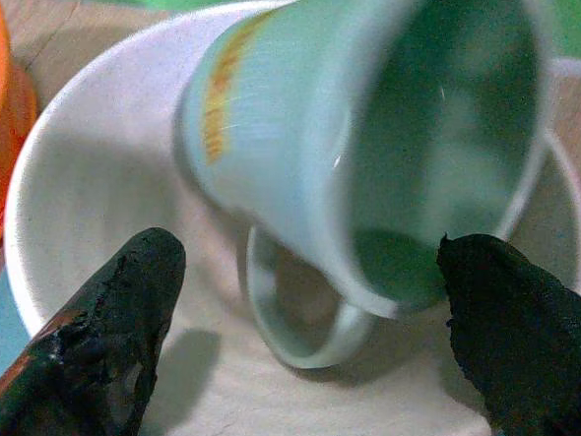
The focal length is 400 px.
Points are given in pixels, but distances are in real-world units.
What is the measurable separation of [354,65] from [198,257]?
11.0cm

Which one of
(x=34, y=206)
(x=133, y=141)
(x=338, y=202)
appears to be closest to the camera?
(x=338, y=202)

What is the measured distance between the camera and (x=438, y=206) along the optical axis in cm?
11.6

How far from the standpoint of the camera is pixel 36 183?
0.356 ft

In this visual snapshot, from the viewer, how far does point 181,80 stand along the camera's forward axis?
14.7 centimetres

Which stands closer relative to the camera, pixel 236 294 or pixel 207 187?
pixel 207 187

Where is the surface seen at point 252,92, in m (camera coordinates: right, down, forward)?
(-0.009, -0.030, 0.093)

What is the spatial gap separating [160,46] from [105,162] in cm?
4.6

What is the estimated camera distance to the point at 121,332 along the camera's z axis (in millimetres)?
66

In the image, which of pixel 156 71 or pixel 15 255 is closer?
pixel 15 255

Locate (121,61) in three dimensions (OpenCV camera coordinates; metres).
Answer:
(-0.057, -0.053, 0.133)

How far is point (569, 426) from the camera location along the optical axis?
61mm

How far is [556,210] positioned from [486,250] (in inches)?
1.89

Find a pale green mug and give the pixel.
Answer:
[363,154]

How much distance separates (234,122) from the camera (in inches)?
3.86

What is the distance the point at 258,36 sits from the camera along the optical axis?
9.9 cm

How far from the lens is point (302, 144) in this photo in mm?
76

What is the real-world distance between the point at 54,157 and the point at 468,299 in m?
0.117
